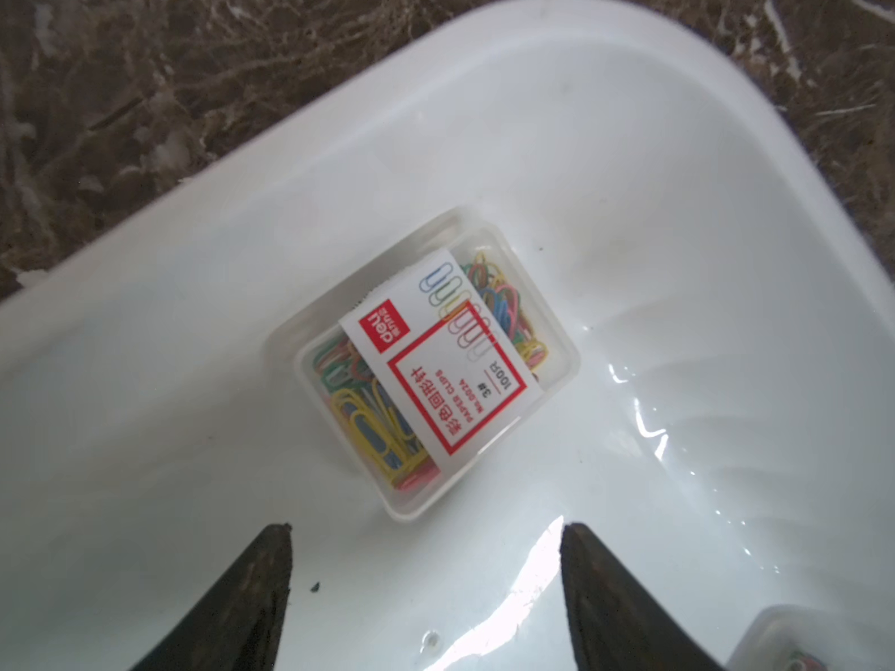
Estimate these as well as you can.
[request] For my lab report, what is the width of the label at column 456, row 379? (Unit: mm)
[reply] 35 mm
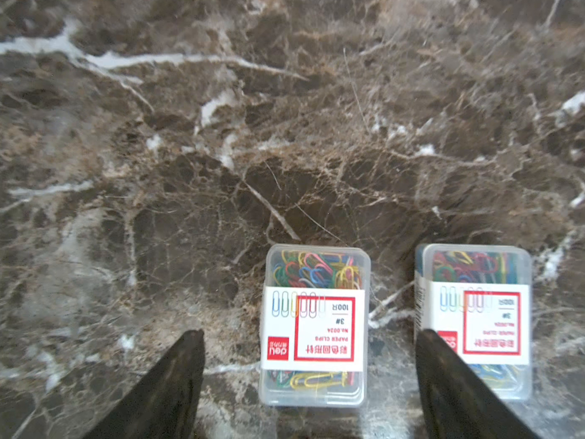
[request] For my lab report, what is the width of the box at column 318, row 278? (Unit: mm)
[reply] 50 mm
